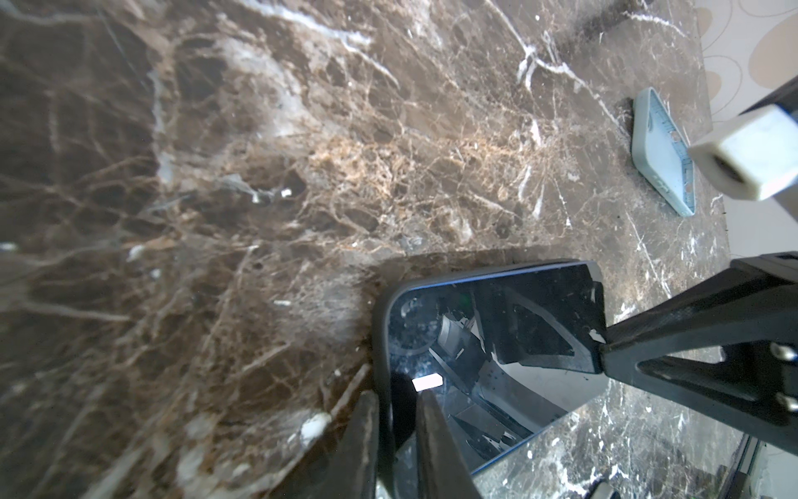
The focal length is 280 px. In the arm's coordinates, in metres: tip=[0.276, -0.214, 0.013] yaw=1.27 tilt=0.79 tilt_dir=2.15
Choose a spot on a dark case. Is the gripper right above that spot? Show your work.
Dark case: at (379, 329)
Going straight down, the gripper lands at: (393, 410)
Gap right in the picture ≈ -0.004 m
Gap up in the picture ≈ 0.025 m
Picture right, in the arm's axes = (cos(yaw), sin(yaw)) = (cos(1.27), sin(1.27)) = (0.296, 0.955)
Picture up, in the arm's axes = (-sin(yaw), cos(yaw)) = (-0.955, 0.296)
Move = gap right × picture right + gap up × picture up = -0.004 × (0.296, 0.955) + 0.025 × (-0.955, 0.296) = (-0.025, 0.004) m
New position = tip + move = (0.276, -0.214) + (-0.025, 0.004) = (0.251, -0.210) m
Distance to move = √((-0.025)² + 0.004²) = 0.025 m
Lined up (within 0.02 m)? 0.025 ≥ 0.02, so no
